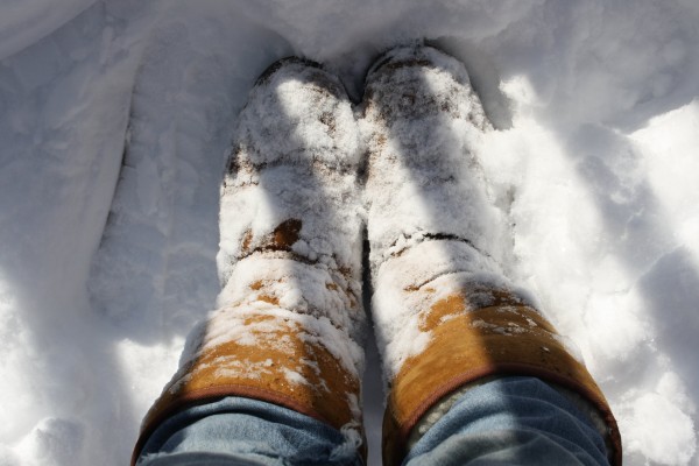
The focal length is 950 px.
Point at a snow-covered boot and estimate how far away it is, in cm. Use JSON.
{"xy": [287, 261], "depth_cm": 76.0}
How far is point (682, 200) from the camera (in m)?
0.772
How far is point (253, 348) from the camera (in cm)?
66.1
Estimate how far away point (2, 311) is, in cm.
75.6
